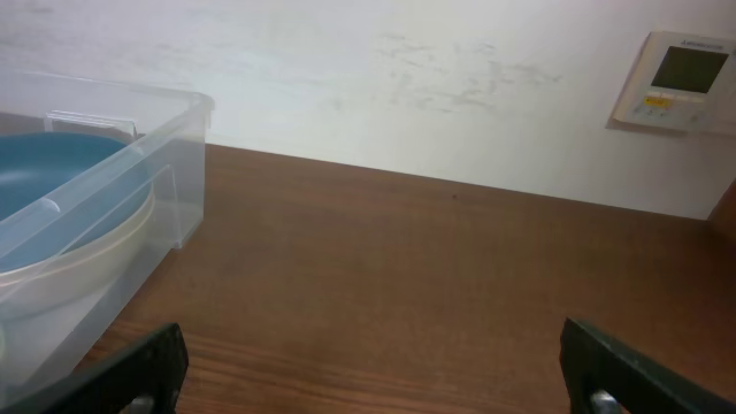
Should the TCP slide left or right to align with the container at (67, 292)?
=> left
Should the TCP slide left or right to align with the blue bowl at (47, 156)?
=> left
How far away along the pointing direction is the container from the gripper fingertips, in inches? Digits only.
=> 5.0
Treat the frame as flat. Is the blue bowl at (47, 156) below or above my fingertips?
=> Above.
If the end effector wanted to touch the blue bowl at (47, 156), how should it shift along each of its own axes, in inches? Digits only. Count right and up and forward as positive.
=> [-12.7, -1.5, 11.2]
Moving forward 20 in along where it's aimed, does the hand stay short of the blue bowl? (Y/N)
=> N.
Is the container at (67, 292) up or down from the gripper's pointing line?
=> down
